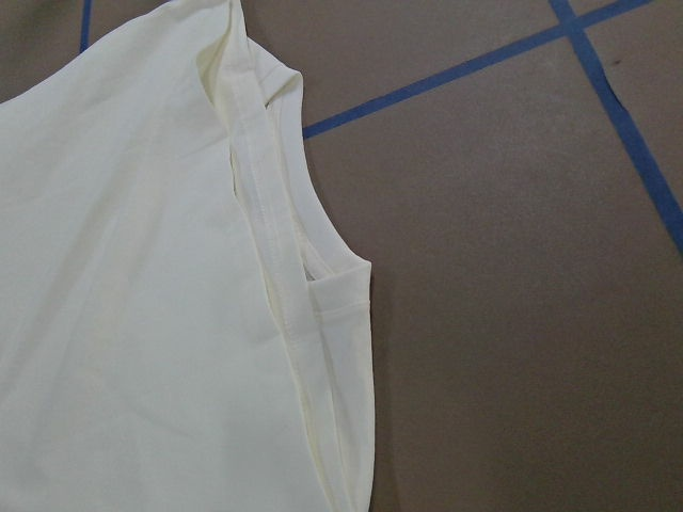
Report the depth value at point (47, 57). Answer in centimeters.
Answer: It's about 51.2 cm away.
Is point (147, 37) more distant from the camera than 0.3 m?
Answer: yes
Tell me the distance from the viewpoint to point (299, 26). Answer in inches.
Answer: 15.5 in from the camera.
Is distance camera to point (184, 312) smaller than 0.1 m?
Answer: no
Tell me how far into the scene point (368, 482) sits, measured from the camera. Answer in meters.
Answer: The depth is 0.250 m.
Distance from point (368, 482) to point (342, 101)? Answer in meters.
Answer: Roughly 0.246 m in a straight line.
